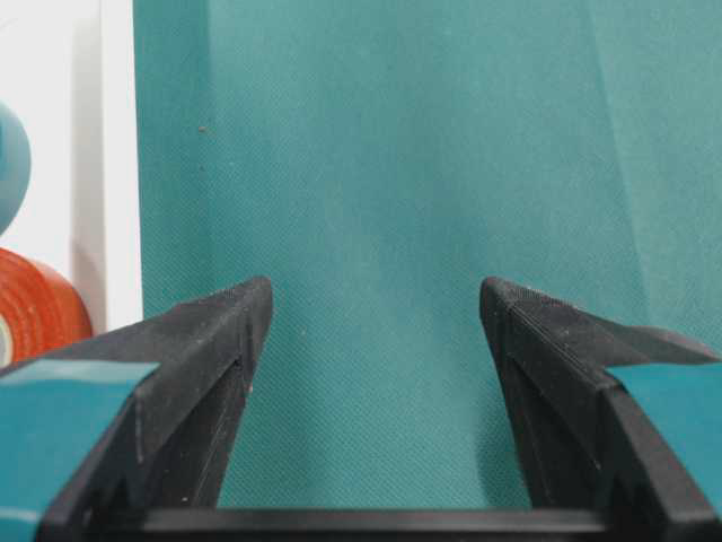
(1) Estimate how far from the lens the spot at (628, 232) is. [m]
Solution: 0.239
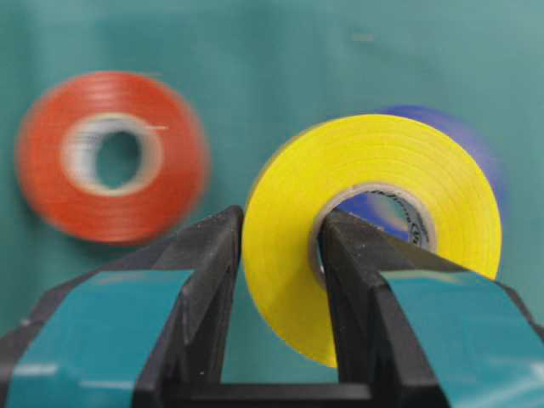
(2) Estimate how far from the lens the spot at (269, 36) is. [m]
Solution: 0.262
